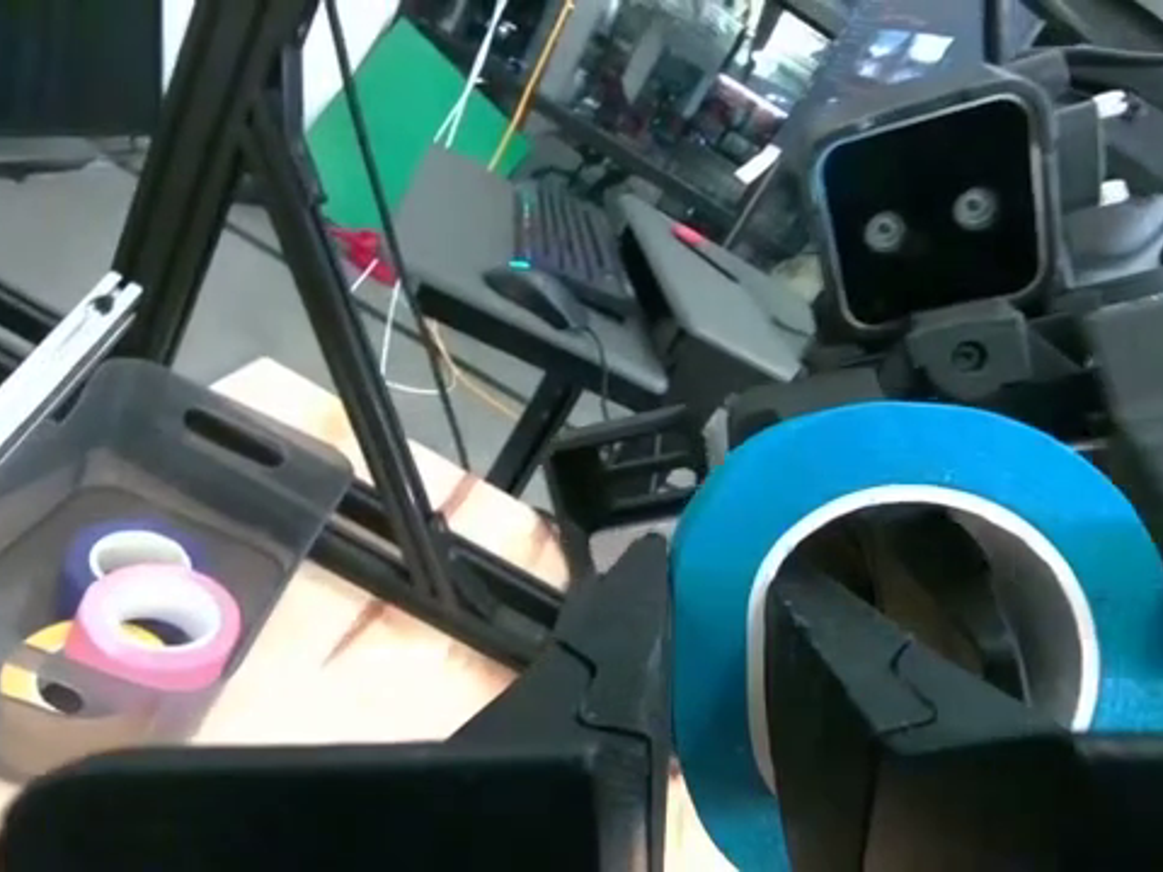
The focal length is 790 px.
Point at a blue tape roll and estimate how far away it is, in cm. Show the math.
Location: (102, 534)
Opposite edges: (59, 578), (190, 535)
Apparent size = √((190 − 59)² + (578 − 535)²) = 138 px
True size ≈ 6.7 cm
Depth = focal length × true size ÷ apparent size = 790 × 6.7 ÷ 138 = 38.4 cm
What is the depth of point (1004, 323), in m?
0.158
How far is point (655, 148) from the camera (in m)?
3.076
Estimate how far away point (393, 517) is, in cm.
46.7
